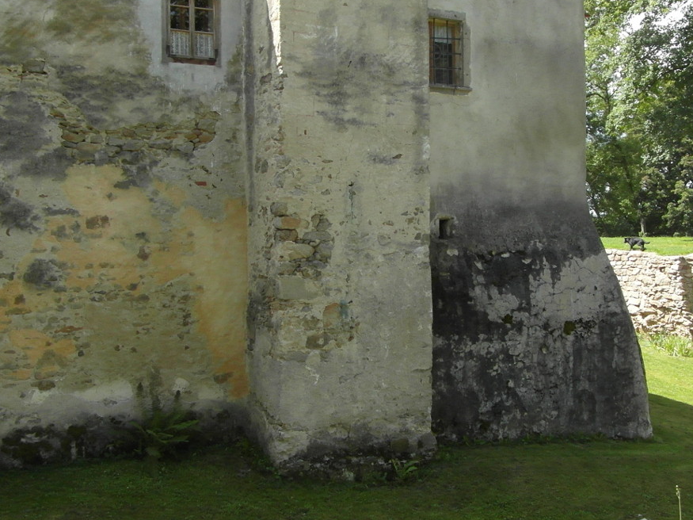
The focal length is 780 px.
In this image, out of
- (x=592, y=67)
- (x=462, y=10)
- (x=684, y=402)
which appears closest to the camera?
(x=462, y=10)

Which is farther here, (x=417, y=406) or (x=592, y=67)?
(x=592, y=67)

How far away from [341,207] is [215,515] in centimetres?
312

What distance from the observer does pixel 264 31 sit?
8.18 m

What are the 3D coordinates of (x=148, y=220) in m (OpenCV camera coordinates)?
(-2.06, -0.42, 8.47)

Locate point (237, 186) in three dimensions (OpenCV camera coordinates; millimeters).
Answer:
(-1183, -814, 8810)

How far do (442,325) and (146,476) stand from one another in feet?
11.8

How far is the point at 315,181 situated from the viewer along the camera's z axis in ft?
26.0

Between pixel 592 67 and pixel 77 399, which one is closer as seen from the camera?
pixel 77 399

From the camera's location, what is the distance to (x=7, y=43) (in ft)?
26.3

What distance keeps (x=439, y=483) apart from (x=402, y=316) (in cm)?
174

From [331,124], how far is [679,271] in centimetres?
1246

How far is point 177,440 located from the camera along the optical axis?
828 cm

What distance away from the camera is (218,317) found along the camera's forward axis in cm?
878

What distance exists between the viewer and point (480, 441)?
30.1 feet

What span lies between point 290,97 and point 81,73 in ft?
7.08

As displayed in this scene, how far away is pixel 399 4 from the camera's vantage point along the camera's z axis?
8282 mm

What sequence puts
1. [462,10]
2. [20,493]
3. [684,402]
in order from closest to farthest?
[20,493], [462,10], [684,402]

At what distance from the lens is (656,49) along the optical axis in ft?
67.8

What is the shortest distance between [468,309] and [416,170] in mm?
2019

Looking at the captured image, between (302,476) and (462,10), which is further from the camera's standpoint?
(462,10)

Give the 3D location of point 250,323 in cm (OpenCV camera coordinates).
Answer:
(-103, 68, 873)

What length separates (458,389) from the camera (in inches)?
362
